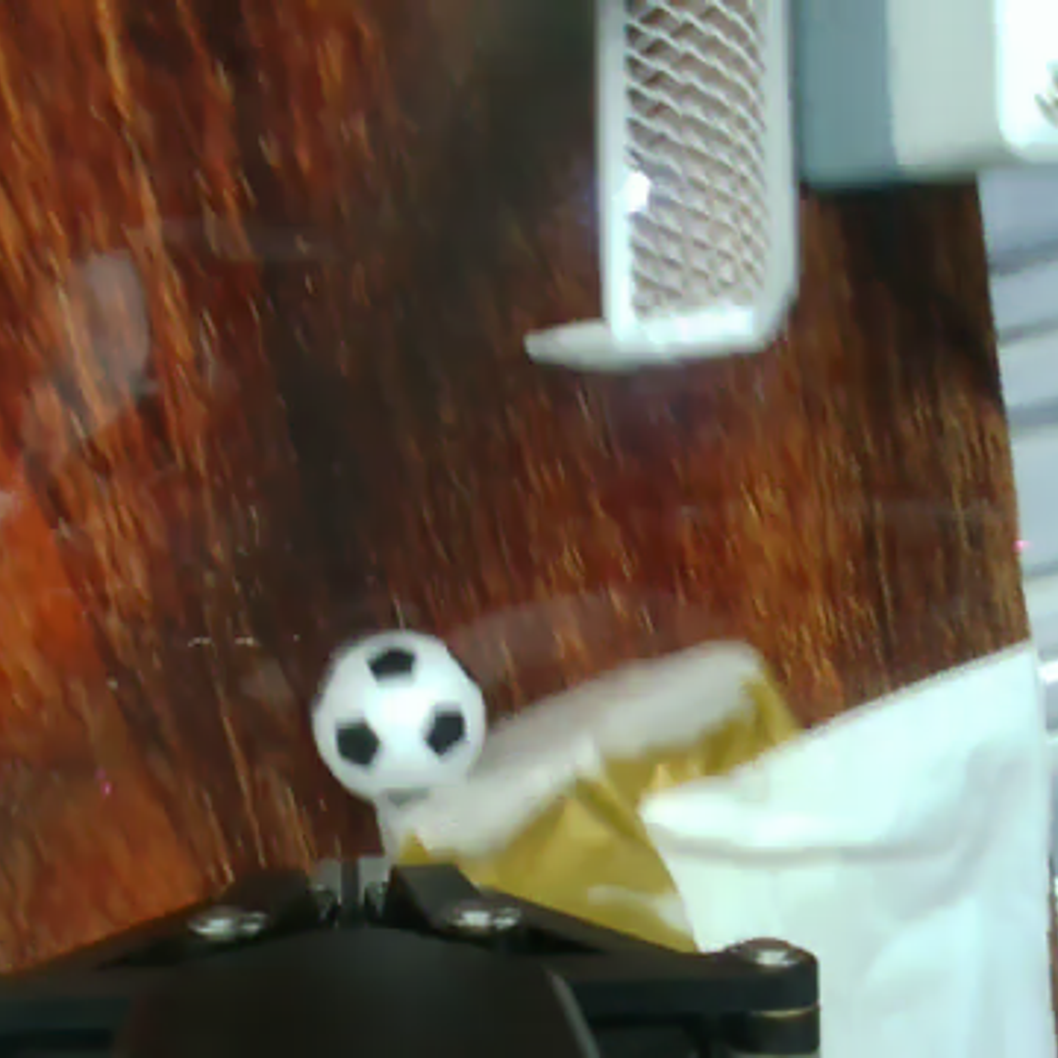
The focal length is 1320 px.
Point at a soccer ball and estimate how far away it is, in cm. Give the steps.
Location: (401, 718)
Edge pixels: (318, 741), (477, 688)
Size in the image = sqrt((477 - 318)^2 + (741 - 688)^2) = 168 px
Actual size: about 3.5 cm
Distance = focal length * actual size / size in the image = 1320 * 3.5 / 168 = 27.5 cm
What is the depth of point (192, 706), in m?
0.288
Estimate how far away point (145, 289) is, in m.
0.271
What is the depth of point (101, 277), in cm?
26.9
